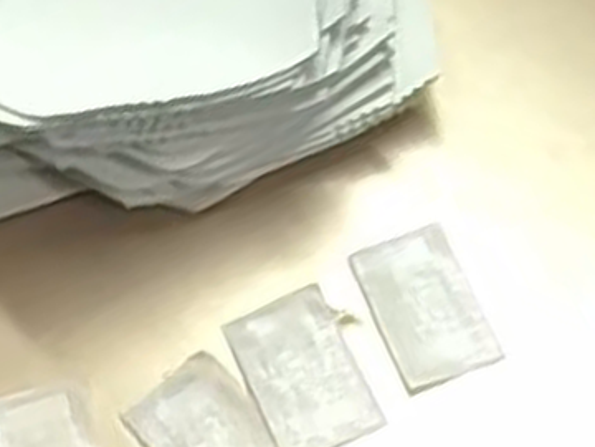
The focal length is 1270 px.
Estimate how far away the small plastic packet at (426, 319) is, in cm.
41.8
